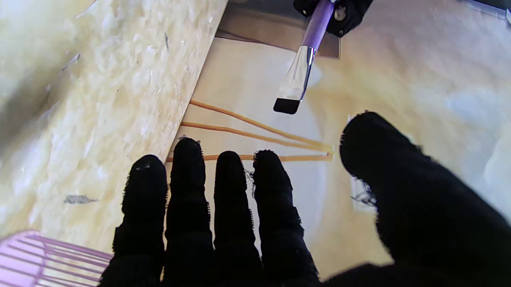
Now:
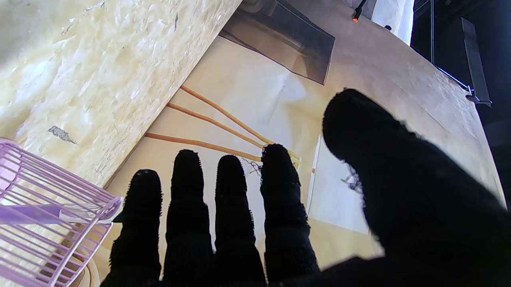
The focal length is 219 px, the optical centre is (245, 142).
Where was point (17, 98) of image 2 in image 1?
[16, 190]
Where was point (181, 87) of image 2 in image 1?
[190, 103]
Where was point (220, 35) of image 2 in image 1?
[217, 36]
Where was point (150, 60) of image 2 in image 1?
[150, 91]
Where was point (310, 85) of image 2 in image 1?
[325, 64]
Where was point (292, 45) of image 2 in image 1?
[294, 24]
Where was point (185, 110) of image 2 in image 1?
[200, 125]
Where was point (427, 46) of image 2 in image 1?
out of view
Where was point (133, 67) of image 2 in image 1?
[135, 105]
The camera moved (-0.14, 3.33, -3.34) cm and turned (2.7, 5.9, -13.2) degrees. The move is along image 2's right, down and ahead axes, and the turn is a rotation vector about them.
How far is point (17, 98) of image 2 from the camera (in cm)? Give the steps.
Match in image 1: (16, 190)
Lens distortion: too large to triangulate
Estimated depth ≈ 15.9 cm
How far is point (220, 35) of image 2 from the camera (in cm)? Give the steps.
Match in image 1: (217, 36)
Lens distortion: small
Without the rotation = (217, 36) rotated by (-2.7, -5.9, 13.2) degrees = (219, 41)
Parallax in y = 41 - 35 = 6 px, too small to triangulate
Estimated depth ≈ 68.6 cm
